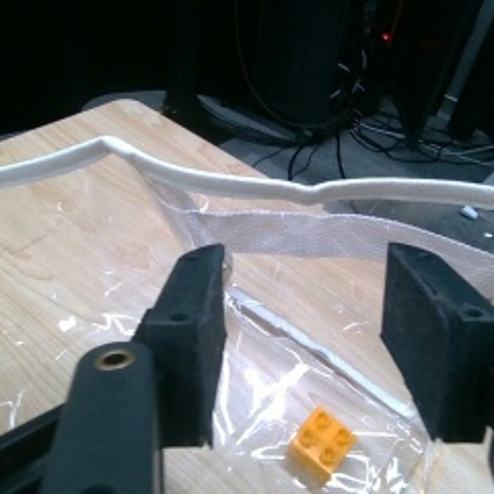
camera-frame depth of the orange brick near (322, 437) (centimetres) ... 28.3
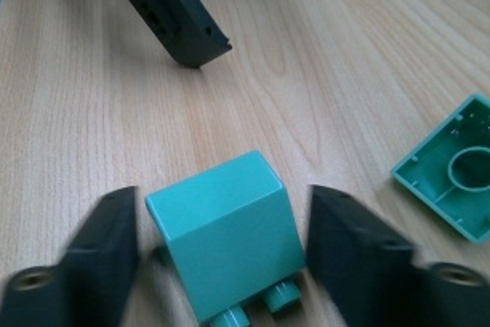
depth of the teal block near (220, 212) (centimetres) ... 8.0
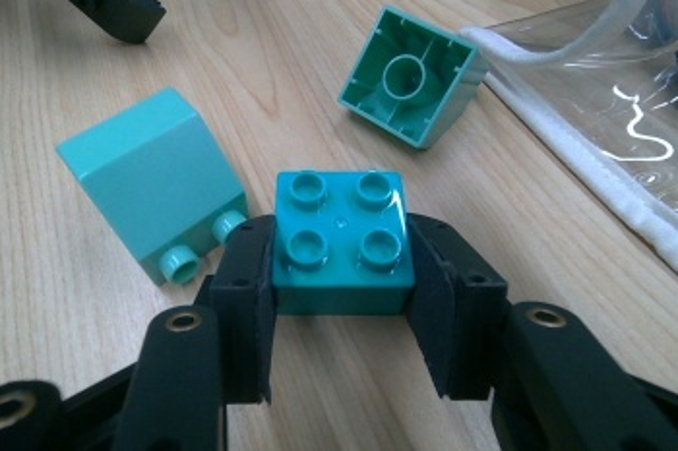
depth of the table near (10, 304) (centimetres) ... 10.9
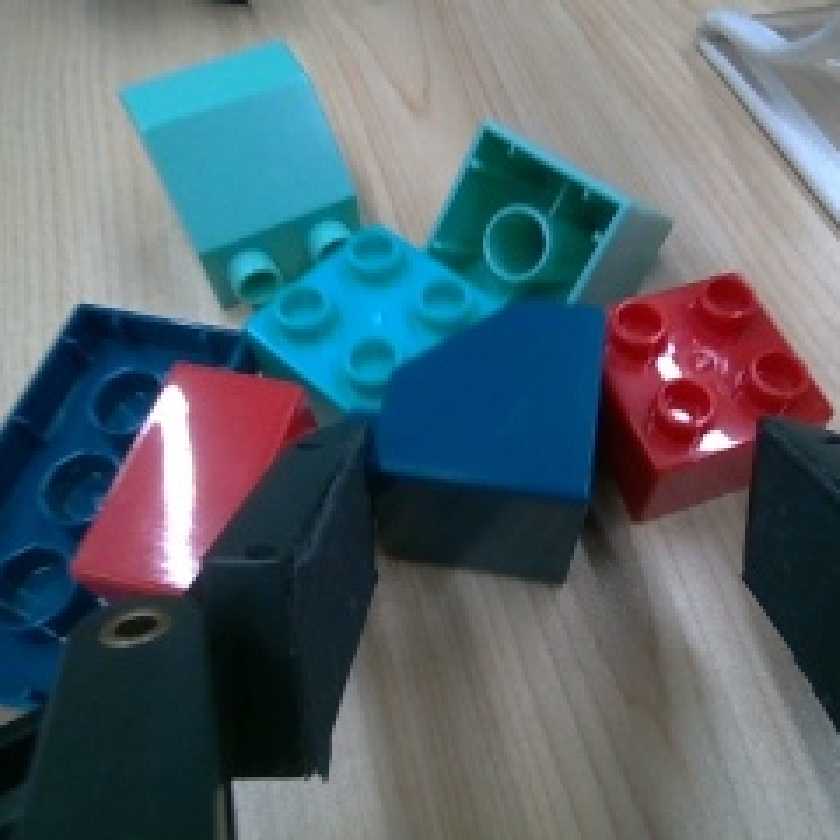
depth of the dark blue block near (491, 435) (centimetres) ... 10.5
